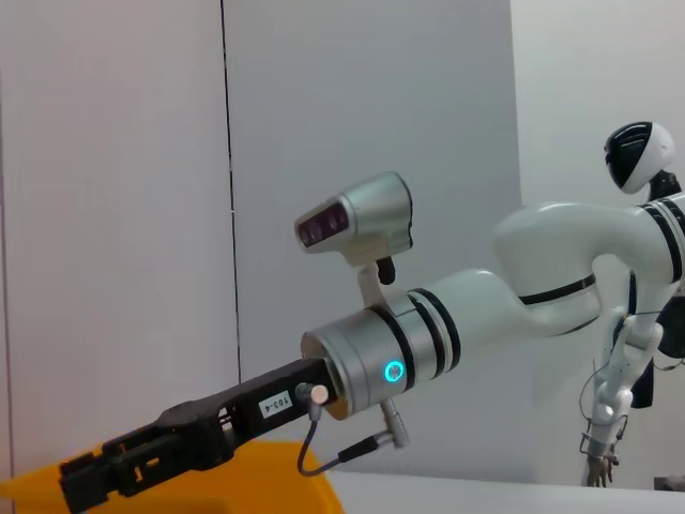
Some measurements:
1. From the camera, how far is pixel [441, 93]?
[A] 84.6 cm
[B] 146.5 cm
[A] 84.6 cm
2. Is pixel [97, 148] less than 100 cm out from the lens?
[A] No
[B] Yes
[B] Yes
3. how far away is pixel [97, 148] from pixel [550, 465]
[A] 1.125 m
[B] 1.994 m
[B] 1.994 m
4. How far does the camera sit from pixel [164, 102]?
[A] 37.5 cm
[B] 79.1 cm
[B] 79.1 cm
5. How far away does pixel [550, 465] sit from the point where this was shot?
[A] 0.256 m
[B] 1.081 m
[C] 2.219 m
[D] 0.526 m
[C] 2.219 m
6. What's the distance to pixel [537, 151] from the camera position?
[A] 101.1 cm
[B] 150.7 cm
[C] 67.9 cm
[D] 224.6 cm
[D] 224.6 cm
